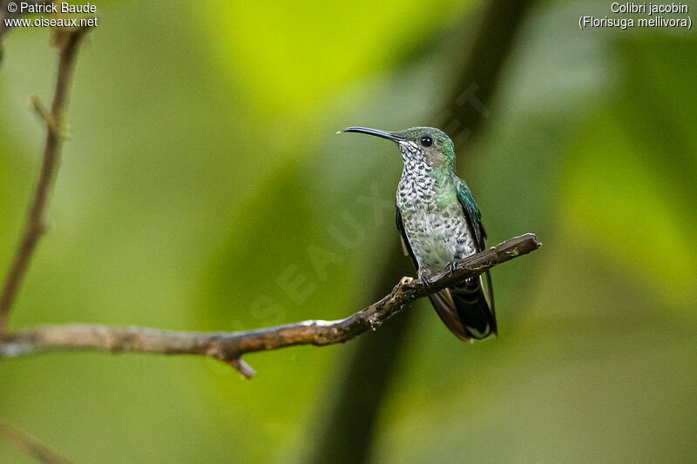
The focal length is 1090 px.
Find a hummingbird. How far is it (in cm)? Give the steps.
Pixel: (440, 226)
Edges: (409, 129), (477, 338)
Size in pixels = sqrt((477 - 409)**2 + (338 - 129)**2) = 220 px
Real size ~ 7.3 cm
Depth = focal length * real size / size in pixels = 1090 * 7.3 / 220 = 36.2 cm
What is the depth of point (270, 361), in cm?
49.5
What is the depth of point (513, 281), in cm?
43.5
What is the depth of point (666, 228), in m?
0.498
